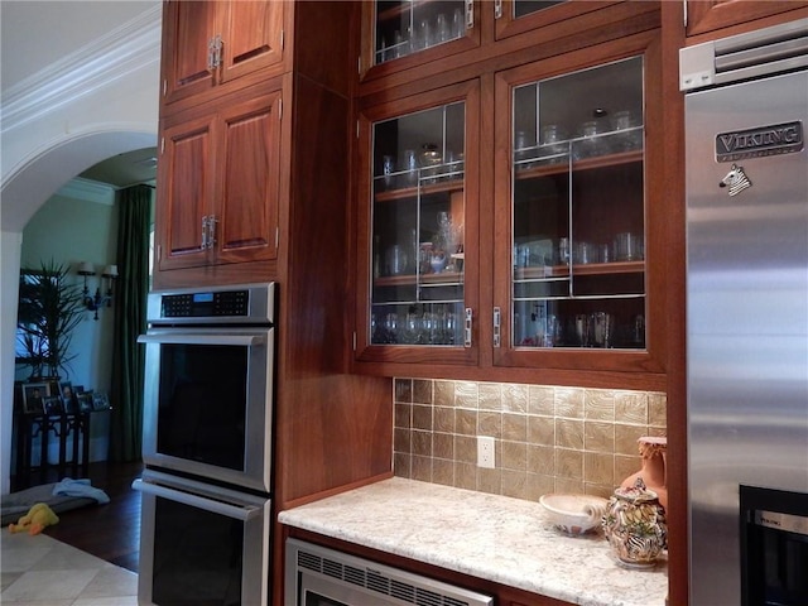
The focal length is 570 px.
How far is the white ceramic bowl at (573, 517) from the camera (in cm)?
161.7
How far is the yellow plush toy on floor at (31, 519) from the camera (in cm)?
399.4
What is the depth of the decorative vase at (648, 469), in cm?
155.4
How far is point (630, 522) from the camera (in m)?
1.37
